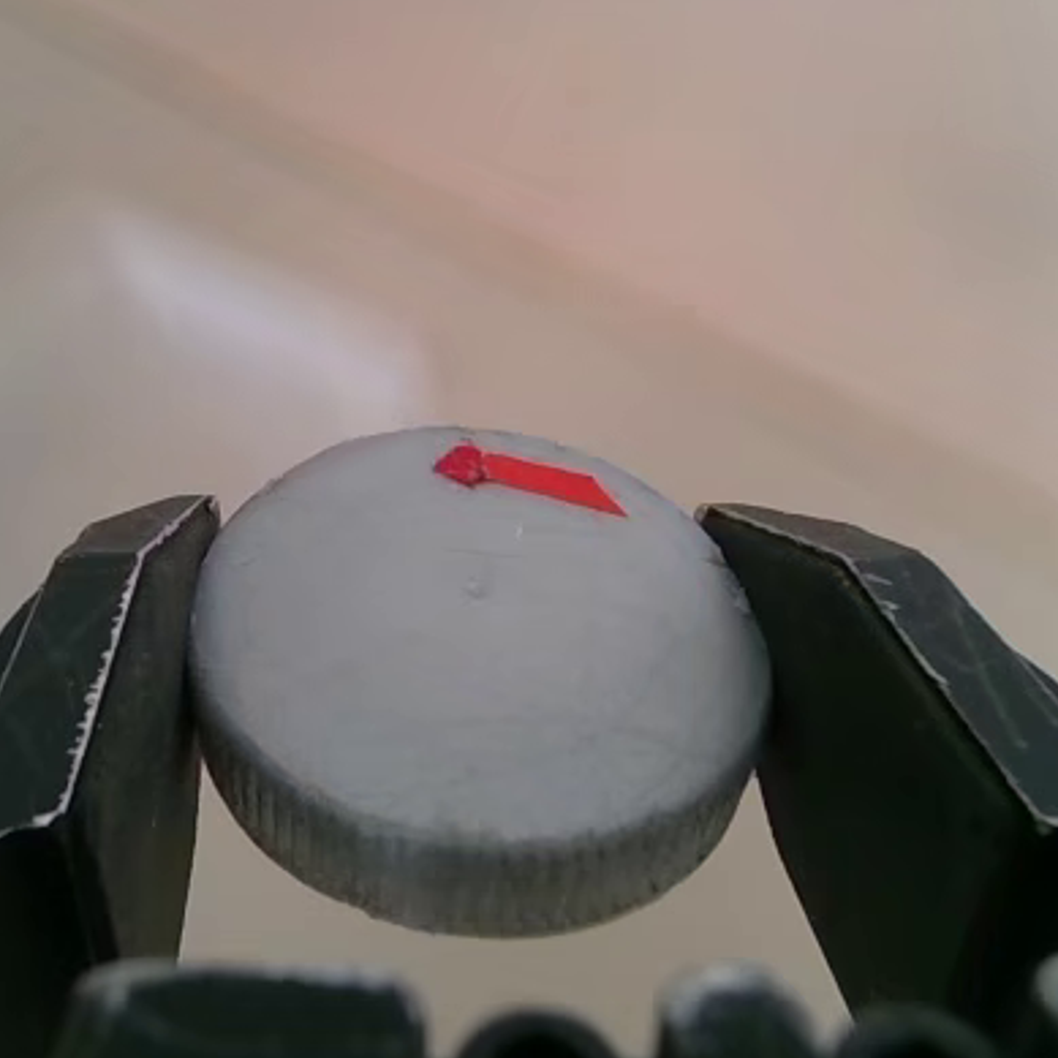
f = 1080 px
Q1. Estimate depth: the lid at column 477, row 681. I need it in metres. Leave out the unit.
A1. 0.080

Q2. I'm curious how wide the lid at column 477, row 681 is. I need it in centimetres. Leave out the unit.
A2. 4.4

